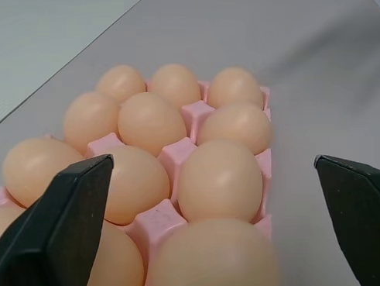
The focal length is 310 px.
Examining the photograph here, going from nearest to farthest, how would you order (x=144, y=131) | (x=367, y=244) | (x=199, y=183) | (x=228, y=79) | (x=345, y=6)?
(x=367, y=244), (x=199, y=183), (x=144, y=131), (x=228, y=79), (x=345, y=6)

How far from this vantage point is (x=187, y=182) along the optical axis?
131mm

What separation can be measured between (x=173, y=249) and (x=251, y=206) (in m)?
0.039

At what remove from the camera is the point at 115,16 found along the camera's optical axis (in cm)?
47.3

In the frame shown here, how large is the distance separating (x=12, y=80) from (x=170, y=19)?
231 mm

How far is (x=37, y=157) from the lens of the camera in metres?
0.146

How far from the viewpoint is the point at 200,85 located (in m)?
0.226

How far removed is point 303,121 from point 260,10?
11.08 inches

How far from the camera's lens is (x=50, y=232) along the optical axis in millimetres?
61

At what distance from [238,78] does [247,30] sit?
0.684ft

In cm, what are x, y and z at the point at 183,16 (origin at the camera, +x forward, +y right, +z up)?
(44.9, -1.0, 18.5)

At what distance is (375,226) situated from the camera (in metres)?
0.072

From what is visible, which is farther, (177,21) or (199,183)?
(177,21)

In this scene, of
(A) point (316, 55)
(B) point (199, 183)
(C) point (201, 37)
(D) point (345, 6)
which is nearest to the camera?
(B) point (199, 183)

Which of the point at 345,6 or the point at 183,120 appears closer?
the point at 183,120

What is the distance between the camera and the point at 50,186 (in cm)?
7.3

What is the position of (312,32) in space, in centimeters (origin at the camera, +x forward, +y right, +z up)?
(37.0, 14.9, 13.4)

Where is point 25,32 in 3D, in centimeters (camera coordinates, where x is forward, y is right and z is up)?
(43.6, -23.8, 16.1)

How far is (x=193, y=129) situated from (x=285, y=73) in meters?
0.150

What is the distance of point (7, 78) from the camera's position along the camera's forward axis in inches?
12.64

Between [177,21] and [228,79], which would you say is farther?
[177,21]

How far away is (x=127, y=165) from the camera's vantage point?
0.136m
